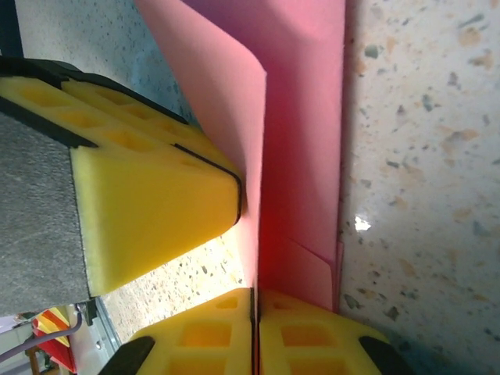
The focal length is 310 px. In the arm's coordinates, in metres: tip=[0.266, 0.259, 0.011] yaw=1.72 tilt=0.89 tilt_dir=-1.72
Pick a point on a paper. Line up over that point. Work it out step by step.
Paper: at (221, 46)
Spot straight below the gripper: (268, 297)
Offset right in the image ~ -0.010 m
Offset up in the image ~ 0.073 m
Image right, in the arm's axes = (cos(yaw), sin(yaw)) = (cos(1.72), sin(1.72)) = (-0.149, 0.989)
Image up, in the arm's axes = (-sin(yaw), cos(yaw)) = (-0.989, -0.149)
Move = offset right * image right + offset up * image up = -0.010 * (-0.149, 0.989) + 0.073 * (-0.989, -0.149) = (-0.071, -0.021) m
Target = tip + move = (0.266, 0.259) + (-0.071, -0.021) = (0.195, 0.238) m
Length of the move = sqrt((-0.071)**2 + (-0.021)**2) = 0.074 m
Already lined up (within 0.02 m)? 0.074 >= 0.02, so no
